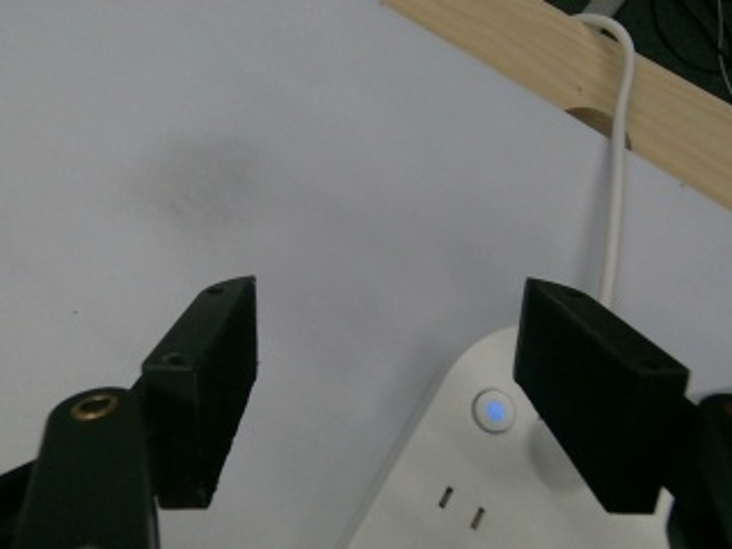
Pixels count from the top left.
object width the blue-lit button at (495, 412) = 1.5cm.
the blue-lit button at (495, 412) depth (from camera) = 18.4cm.
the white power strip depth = 17.5cm.
